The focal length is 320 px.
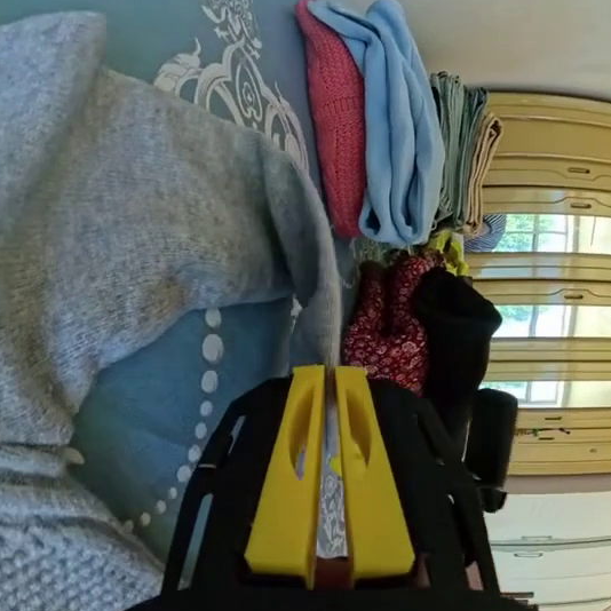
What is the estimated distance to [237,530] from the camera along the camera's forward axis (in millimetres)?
59

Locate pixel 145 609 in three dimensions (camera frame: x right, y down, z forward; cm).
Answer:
(-3.3, 5.4, 3.8)

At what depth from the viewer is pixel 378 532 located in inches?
2.23

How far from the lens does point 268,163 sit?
0.222 m

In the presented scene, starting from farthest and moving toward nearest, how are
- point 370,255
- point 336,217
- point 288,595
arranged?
point 370,255, point 336,217, point 288,595

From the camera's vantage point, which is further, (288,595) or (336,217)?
(336,217)

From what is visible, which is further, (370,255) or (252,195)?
(370,255)

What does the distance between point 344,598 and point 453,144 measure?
769 mm

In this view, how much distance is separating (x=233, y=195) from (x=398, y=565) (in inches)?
8.07

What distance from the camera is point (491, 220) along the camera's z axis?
131.8cm

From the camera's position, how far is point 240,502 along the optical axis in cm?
6.5

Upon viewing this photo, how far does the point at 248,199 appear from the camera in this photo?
212mm

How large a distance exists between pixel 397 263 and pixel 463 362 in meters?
0.226

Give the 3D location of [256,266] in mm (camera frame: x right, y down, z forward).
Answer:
(-31, -26, 210)

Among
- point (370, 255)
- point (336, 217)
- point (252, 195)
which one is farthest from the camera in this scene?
point (370, 255)

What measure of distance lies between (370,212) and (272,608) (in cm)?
37.0

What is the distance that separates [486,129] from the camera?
59.5 centimetres

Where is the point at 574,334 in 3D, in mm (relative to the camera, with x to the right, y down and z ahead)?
(1376, 73, 1294)

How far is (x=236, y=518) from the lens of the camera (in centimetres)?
6.1

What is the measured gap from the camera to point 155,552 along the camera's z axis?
12.4cm

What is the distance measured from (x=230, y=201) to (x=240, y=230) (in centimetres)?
2.0

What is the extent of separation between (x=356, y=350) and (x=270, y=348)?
0.174m
